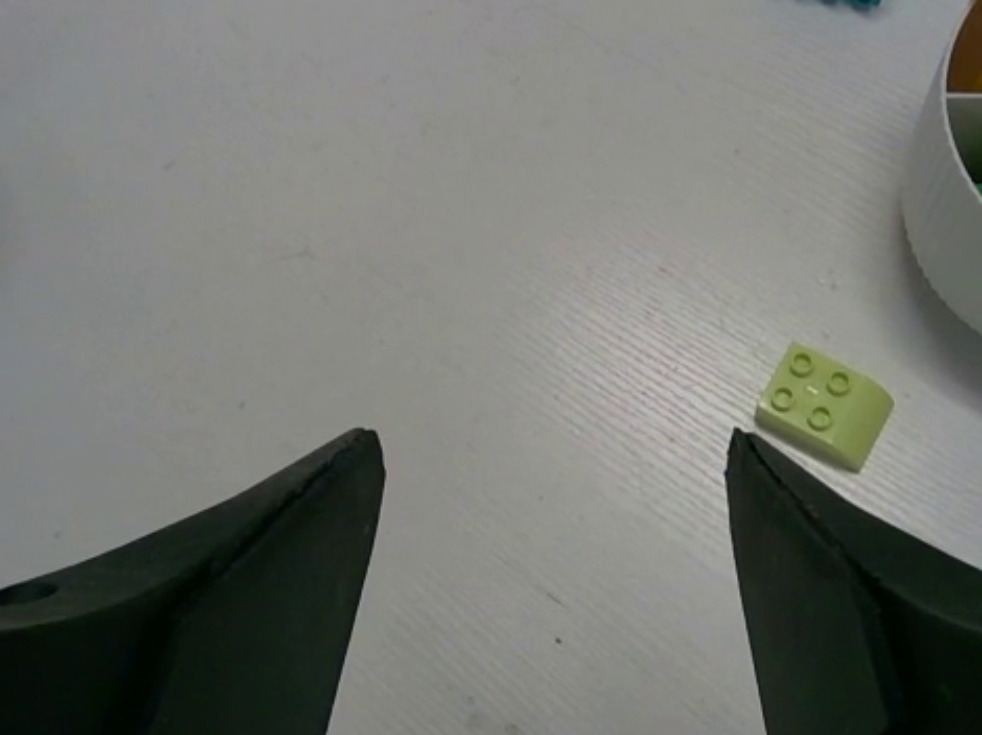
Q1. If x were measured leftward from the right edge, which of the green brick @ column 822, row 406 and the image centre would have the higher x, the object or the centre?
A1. the centre

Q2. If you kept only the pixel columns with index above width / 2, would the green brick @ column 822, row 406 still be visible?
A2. yes

